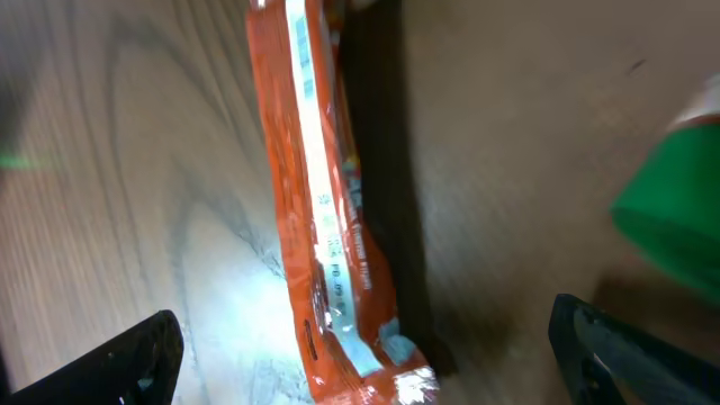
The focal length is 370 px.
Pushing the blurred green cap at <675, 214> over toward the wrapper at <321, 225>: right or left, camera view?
left
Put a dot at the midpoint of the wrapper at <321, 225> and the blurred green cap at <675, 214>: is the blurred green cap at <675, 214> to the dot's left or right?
right
